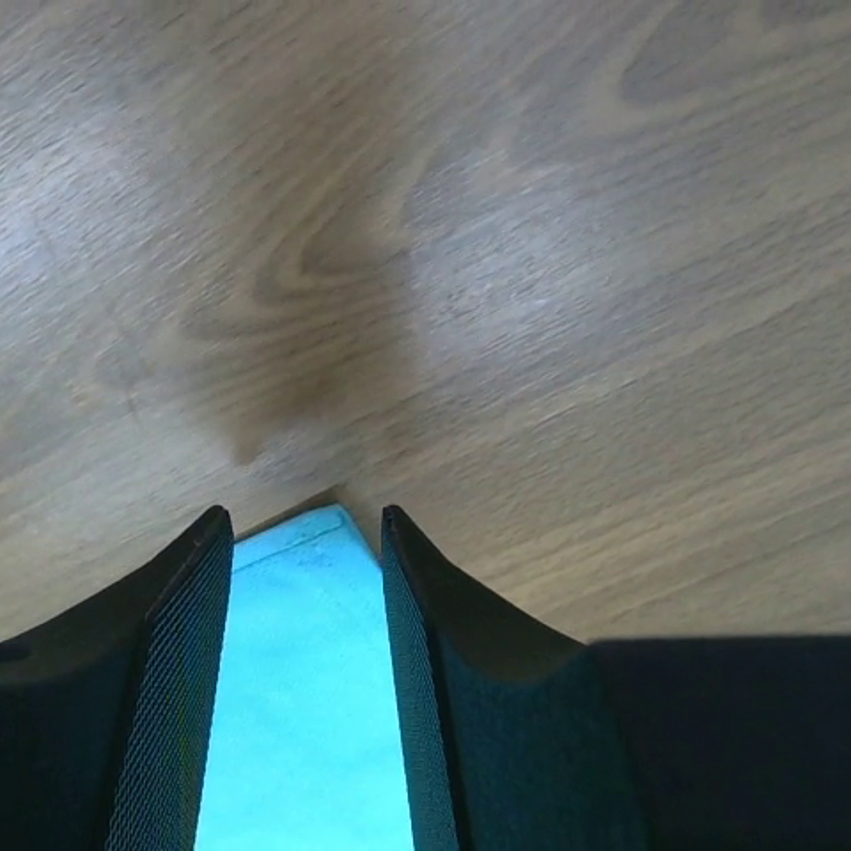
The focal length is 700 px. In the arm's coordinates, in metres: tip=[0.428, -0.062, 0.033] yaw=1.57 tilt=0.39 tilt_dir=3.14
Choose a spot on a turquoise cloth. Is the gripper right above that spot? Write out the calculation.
Turquoise cloth: pixel (304, 775)
Going straight down, the gripper lands at: (305, 474)
Error right in the picture: about -0.004 m
Error up in the picture: about -0.114 m
Picture right, in the arm's axes = (cos(yaw), sin(yaw)) = (cos(1.57), sin(1.57)) = (0.001, 1.000)
Picture up, in the arm's axes = (-sin(yaw), cos(yaw)) = (-1.000, 0.001)
Move = error right * picture right + error up * picture up = -0.004 * (0.001, 1.000) + (-0.114) * (-1.000, 0.001) = (0.114, -0.004) m
Goal = tip + move = (0.428, -0.062) + (0.114, -0.004) = (0.542, -0.066) m
Length of the move = sqrt(0.114^2 + (-0.004)^2) = 0.114 m
Lined up (within 0.02 m)? 0.114 >= 0.02, so no
